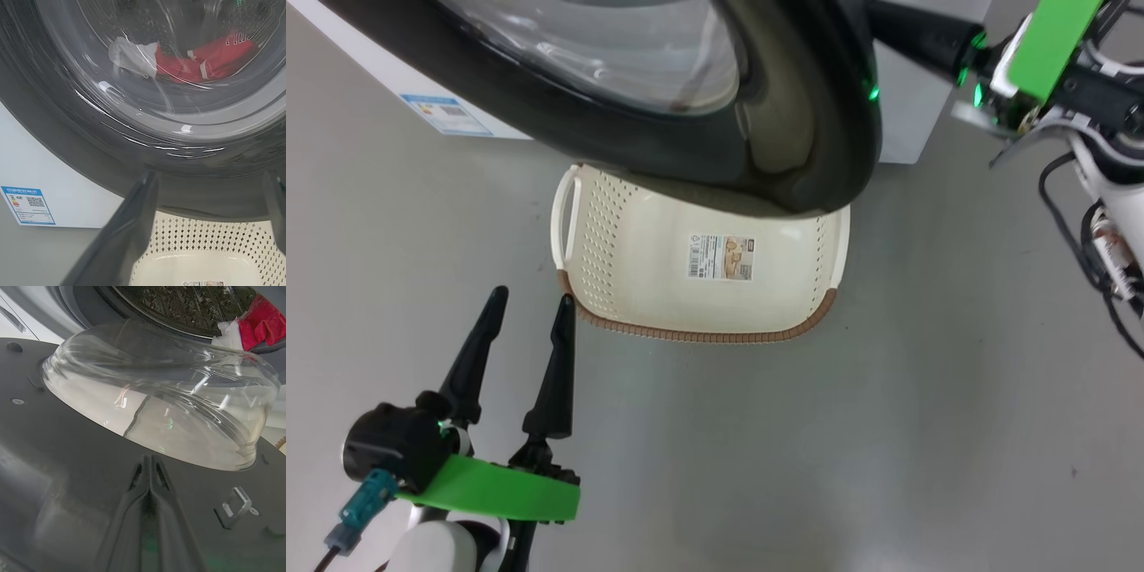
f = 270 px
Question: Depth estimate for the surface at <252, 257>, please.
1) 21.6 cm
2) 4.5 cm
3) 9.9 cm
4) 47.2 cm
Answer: 4

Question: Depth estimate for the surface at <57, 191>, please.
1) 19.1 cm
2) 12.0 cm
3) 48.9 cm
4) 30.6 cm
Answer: 3

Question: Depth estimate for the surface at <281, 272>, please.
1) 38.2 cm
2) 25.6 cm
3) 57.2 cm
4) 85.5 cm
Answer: 1

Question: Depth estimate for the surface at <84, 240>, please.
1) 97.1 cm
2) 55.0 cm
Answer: 2

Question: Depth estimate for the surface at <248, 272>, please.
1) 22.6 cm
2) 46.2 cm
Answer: 2

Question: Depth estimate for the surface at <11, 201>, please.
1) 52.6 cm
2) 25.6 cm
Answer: 1

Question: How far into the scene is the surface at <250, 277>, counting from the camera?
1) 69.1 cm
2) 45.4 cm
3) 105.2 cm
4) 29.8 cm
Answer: 2

